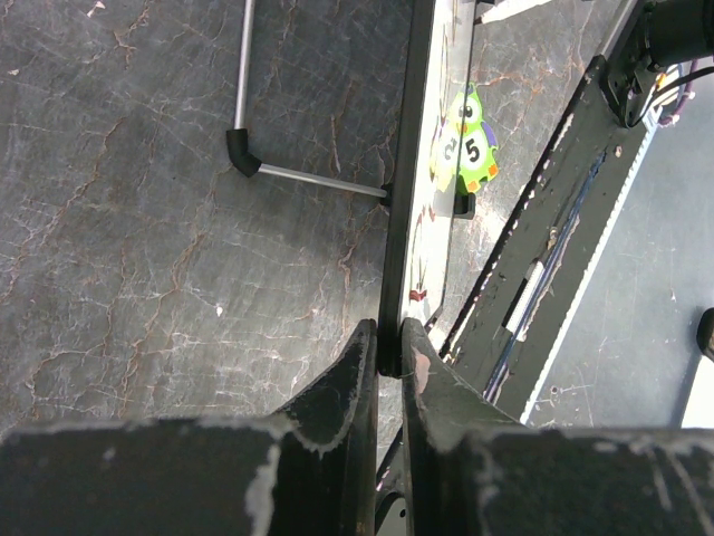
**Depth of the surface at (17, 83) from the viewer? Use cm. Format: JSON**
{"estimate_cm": 21.1}

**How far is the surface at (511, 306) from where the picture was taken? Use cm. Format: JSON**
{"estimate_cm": 40.1}

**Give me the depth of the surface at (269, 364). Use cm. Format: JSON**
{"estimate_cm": 28.4}

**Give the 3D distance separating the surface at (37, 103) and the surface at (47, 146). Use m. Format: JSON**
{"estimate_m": 0.018}

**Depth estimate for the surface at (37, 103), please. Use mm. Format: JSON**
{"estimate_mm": 215}

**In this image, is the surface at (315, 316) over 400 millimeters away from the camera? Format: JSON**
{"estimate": false}

